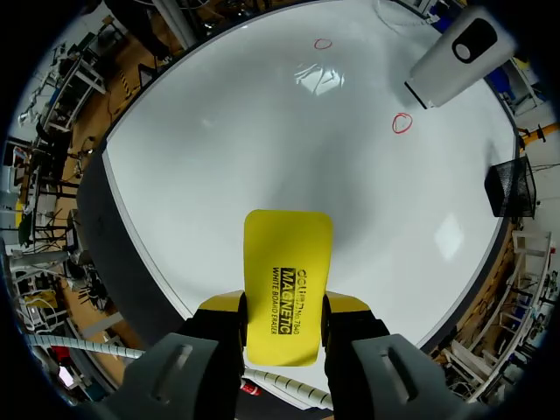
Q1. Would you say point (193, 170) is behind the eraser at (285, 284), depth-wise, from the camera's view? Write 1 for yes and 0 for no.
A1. 1

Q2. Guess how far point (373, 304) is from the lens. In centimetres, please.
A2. 16.8 cm

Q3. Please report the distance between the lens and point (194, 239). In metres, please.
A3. 0.179 m

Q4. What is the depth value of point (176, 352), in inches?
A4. 1.8 in

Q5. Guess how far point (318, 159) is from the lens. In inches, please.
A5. 6.9 in

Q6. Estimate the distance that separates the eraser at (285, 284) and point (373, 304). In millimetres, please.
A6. 135 mm

